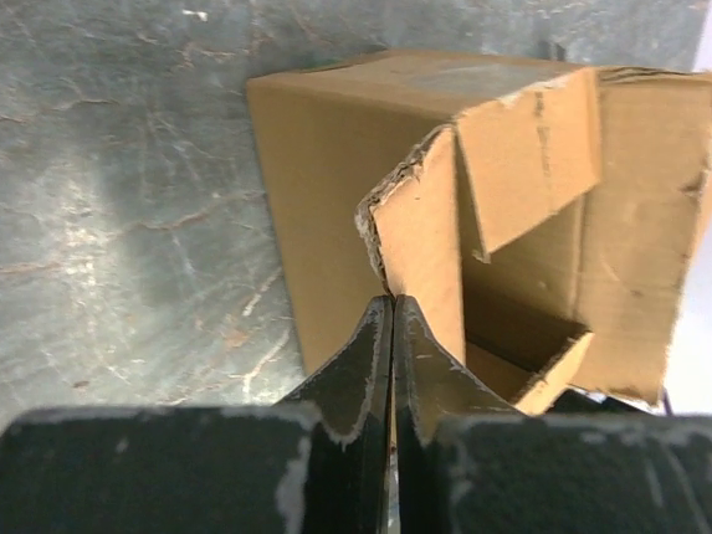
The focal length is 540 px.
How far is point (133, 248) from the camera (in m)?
0.221
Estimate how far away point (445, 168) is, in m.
0.162
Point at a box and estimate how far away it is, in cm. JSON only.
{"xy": [524, 167], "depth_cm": 19.0}
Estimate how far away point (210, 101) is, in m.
0.226
